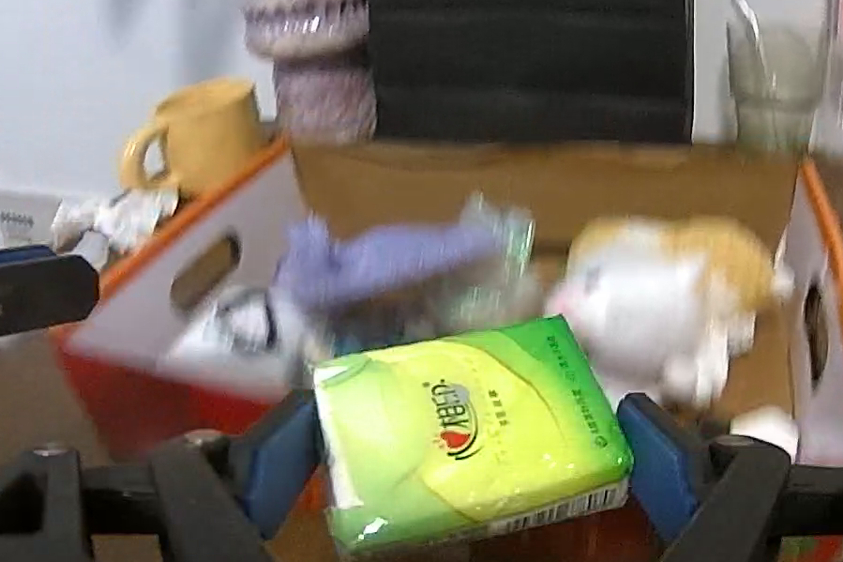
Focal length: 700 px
1. After exchanging the positions of the white plush toy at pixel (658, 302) and the green tissue pack, would the camera see the green tissue pack as the more distant of the two? Return JSON.
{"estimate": "yes"}
2. Suppose a robot drags the white plush toy a little to the left. Relative to the image, is that toward the centre or away from the centre? Return JSON.
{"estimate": "toward the centre"}
3. If the aim is to nudge the white plush toy so it ends up further from the green tissue pack, should the gripper contact the white plush toy on its left or right side from the camera's perspective? Return JSON.
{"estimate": "left"}
4. Rotate the picture 90 degrees anticlockwise: which edge, top or bottom, is the box at pixel (809, 366) now closer to? Return JSON.
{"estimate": "top"}
5. Suppose a laser rangefinder on the camera measures both. Which reflection returns later, the green tissue pack or the white plush toy? Return JSON.
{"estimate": "the white plush toy"}
6. With a dark bar growing down from the image's top, would the green tissue pack stay uncovered longer than the white plush toy? Return JSON.
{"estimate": "yes"}
